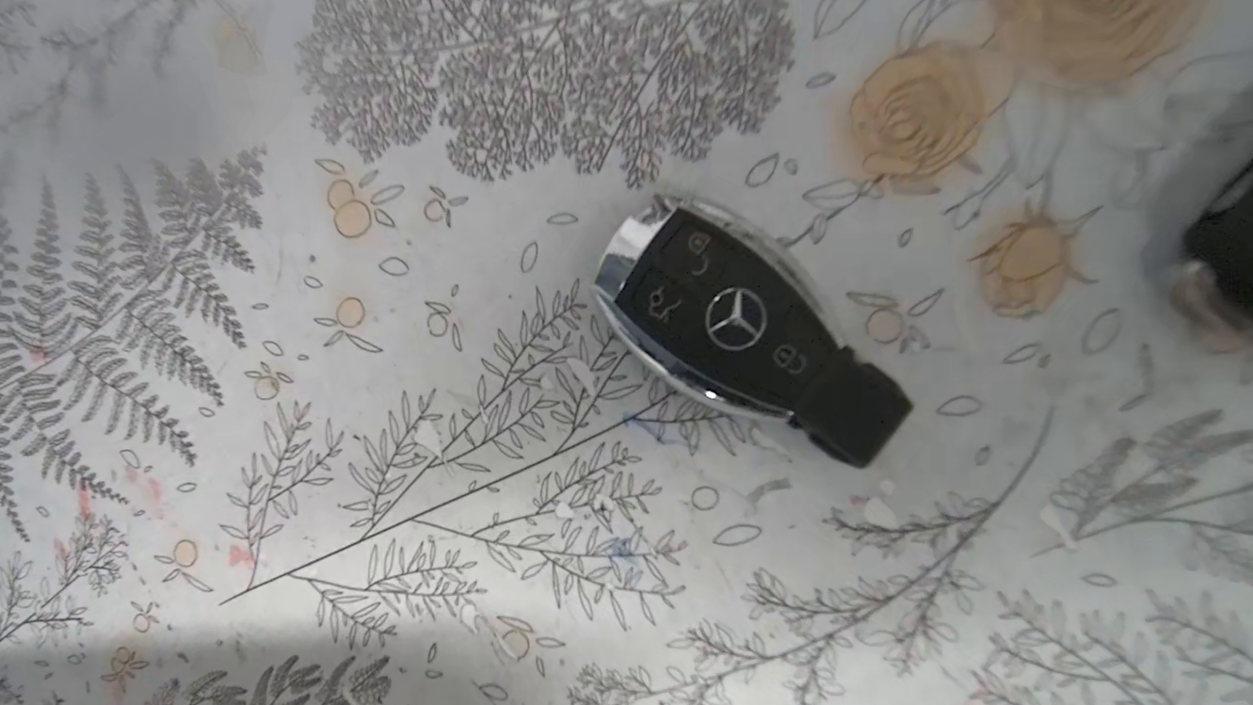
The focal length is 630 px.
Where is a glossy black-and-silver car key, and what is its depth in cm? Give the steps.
Pixel: (708, 300)
Endpoints: (618, 230), (885, 440)
Size in the image = √((885 - 618)² + (440 - 230)²) = 340 px
Actual size ≈ 7.6 cm
Distance = focal length · actual size / size in the image = 630 · 7.6 / 340 = 14.1 cm
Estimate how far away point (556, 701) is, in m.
0.168
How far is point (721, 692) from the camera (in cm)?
15.8
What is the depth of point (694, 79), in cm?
15.4
